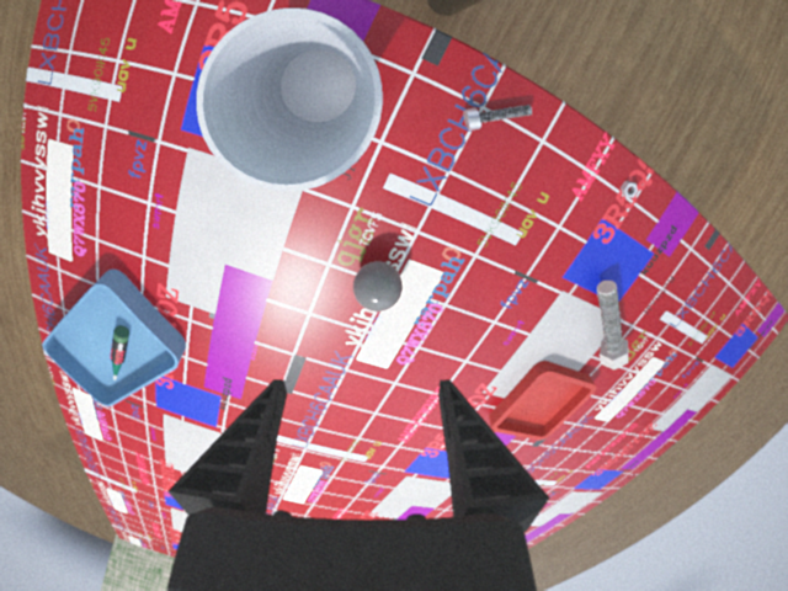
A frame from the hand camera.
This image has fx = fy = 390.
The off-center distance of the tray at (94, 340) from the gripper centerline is 13 inches left.
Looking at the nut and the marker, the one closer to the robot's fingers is the nut.
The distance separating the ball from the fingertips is 6 inches.
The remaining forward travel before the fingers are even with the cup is 7 inches.
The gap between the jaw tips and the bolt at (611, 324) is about 12 inches.
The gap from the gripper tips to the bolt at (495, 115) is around 8 inches.
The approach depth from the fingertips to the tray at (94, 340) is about 6 inches.
